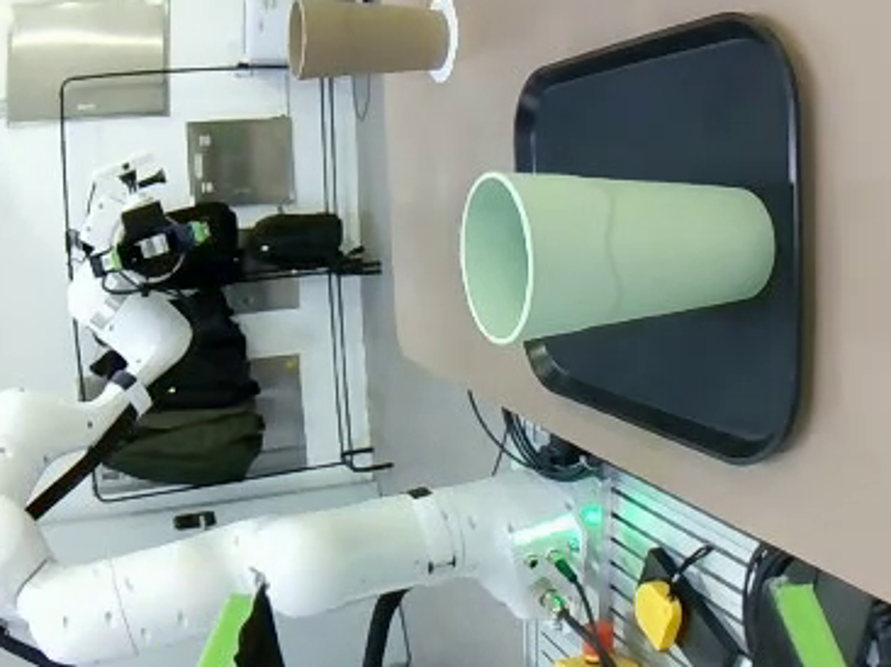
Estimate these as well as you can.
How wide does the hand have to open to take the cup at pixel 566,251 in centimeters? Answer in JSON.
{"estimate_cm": 7.1}

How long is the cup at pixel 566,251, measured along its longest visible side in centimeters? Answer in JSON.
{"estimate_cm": 17.2}

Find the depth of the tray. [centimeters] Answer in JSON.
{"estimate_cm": 53.0}

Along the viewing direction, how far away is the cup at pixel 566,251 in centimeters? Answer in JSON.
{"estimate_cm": 41.0}

